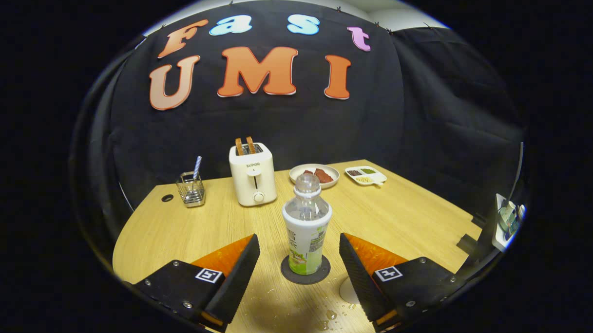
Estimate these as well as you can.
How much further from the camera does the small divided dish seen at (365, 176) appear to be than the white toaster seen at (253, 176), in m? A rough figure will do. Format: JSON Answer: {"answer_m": 0.20}
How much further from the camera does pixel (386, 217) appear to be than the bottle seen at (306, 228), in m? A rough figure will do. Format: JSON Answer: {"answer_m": 0.22}
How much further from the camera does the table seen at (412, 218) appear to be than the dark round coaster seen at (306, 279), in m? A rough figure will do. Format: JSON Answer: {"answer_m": 0.14}
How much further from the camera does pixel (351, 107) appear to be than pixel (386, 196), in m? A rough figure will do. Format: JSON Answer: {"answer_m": 0.28}
